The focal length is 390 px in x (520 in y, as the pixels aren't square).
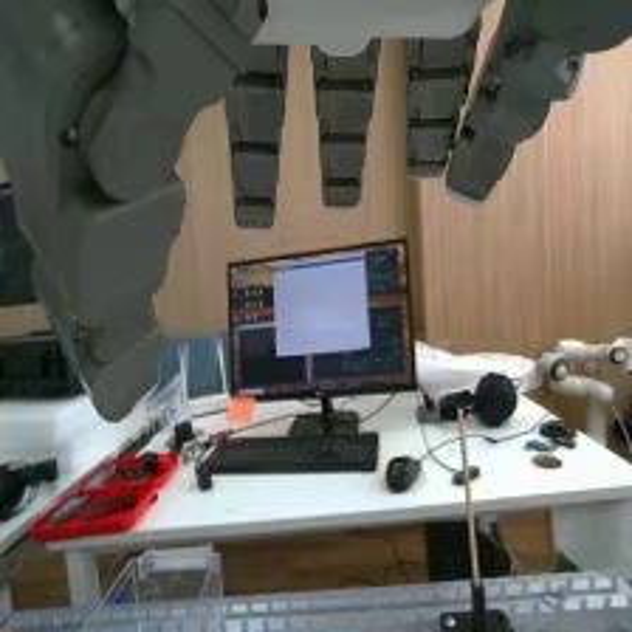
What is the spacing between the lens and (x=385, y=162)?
104.99 inches

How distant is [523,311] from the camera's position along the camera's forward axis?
99.27 inches

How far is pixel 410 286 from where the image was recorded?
3.484ft

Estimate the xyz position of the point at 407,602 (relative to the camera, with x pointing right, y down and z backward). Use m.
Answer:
(0.098, 0.242, -0.428)

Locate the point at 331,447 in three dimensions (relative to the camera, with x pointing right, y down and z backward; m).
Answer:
(0.029, 0.249, -0.965)

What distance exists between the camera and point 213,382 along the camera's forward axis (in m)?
2.426

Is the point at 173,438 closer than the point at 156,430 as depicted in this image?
Yes

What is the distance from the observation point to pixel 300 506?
0.765 metres

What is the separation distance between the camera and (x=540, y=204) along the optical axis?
2.503 m

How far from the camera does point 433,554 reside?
1.078m

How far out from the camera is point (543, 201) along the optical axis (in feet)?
8.213

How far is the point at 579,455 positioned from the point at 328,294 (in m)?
0.660

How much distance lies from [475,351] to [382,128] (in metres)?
1.296

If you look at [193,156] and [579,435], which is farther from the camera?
[193,156]

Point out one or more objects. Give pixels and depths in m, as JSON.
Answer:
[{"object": "keyboard", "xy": [294, 452], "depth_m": 0.957}, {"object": "lit monitor", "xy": [320, 323], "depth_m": 1.103}]

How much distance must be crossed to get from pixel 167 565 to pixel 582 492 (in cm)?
71.8

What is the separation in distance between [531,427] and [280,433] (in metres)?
0.669

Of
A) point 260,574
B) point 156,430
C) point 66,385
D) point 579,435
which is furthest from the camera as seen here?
point 260,574
